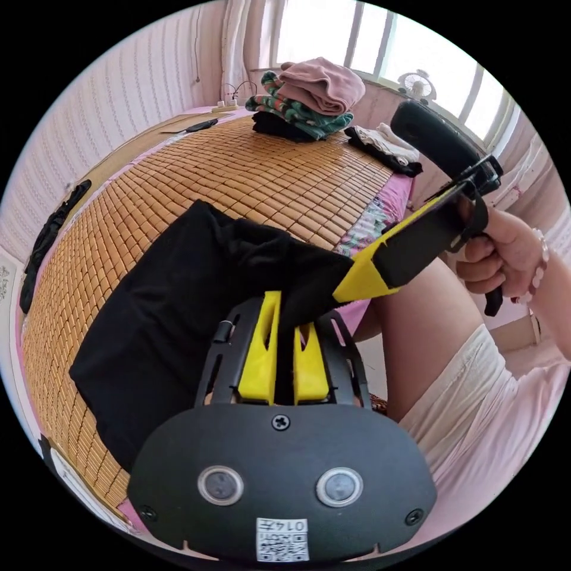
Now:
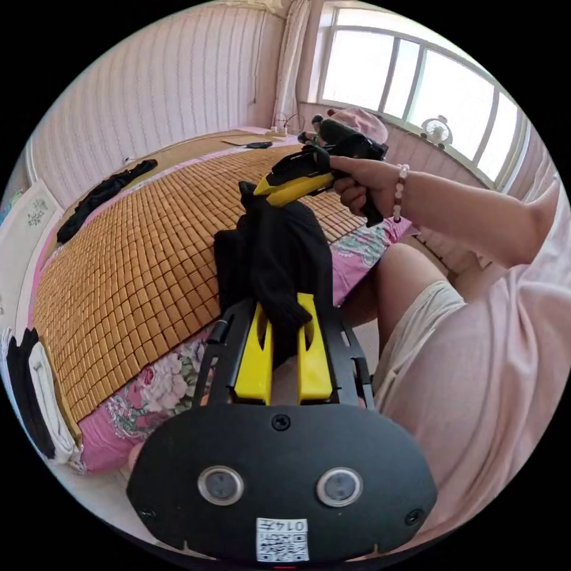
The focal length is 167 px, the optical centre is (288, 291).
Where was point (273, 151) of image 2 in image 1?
[219, 129]
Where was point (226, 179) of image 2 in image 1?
[150, 189]
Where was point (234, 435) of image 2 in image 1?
on the gripper
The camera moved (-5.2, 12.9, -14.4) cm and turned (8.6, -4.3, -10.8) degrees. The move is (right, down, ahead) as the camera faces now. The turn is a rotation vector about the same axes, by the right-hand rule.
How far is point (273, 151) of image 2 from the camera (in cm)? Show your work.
Match in image 1: (219, 129)
Lens distortion: too large to triangulate
Depth ≈ 70.4 cm
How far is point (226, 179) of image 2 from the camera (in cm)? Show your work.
Match in image 1: (150, 189)
Lens distortion: too large to triangulate
Depth ≈ 48.7 cm
